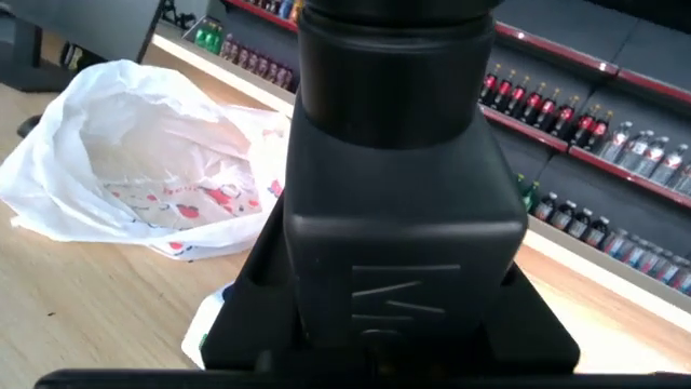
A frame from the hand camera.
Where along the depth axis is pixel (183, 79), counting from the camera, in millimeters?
About 490 millimeters.
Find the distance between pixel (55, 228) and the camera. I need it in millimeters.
About 332 millimeters.
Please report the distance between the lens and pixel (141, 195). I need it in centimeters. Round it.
About 47 centimeters.
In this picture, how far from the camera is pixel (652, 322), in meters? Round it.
About 0.45 meters.
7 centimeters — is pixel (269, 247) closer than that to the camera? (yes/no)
No.
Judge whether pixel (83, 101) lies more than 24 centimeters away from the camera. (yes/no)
Yes.
